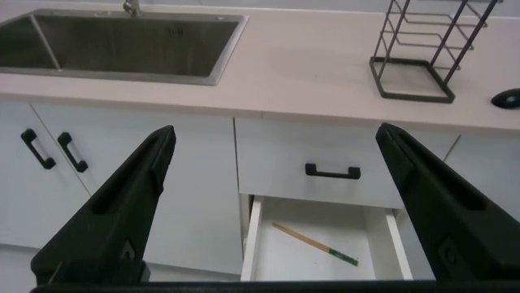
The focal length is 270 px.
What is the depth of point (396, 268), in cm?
53.8
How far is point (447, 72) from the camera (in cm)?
54.2
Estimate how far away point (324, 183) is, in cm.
53.7
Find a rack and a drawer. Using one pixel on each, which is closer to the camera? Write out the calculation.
Rack: pixel (414, 97), depth ≈ 44.7 cm
Drawer: pixel (354, 228), depth ≈ 71.8 cm
Depths: 44.7 < 71.8
Closer: rack
